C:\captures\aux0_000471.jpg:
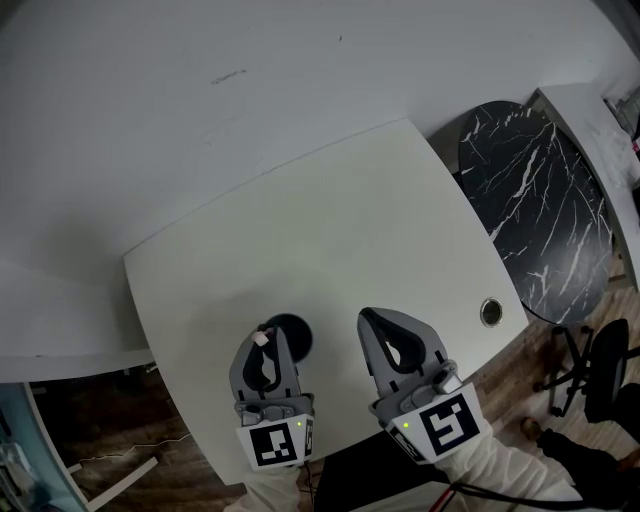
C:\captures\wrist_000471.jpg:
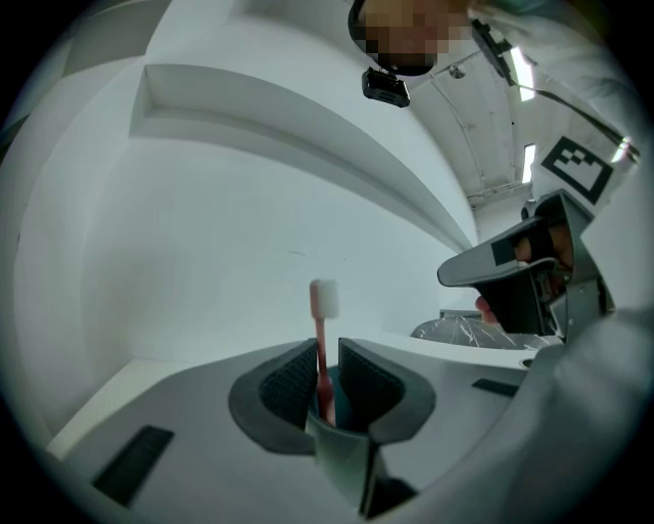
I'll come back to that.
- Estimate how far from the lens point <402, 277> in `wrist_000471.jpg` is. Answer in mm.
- The photo places point <402, 277> in `wrist_000471.jpg` at a depth of 732 mm.
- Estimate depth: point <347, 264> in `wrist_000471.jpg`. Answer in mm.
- The camera depth at point <347, 264> in `wrist_000471.jpg` is 534 mm.
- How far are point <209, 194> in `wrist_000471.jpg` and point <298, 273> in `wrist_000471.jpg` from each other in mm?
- distance from point <209, 194> in `wrist_000471.jpg` to point <298, 273> in `wrist_000471.jpg` is roughly 319 mm
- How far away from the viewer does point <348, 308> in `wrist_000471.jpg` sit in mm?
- Looking through the camera, point <348, 308> in `wrist_000471.jpg` is about 517 mm away.
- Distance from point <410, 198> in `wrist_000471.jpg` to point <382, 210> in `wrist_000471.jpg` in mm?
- The distance separating point <382, 210> in `wrist_000471.jpg` and point <410, 198> in `wrist_000471.jpg` is roughly 323 mm.
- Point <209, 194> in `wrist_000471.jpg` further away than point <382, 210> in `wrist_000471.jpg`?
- no
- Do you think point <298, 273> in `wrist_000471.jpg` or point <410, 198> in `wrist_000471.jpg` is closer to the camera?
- Of point <410, 198> in `wrist_000471.jpg` and point <298, 273> in `wrist_000471.jpg`, the one nearer the lens is point <298, 273> in `wrist_000471.jpg`.
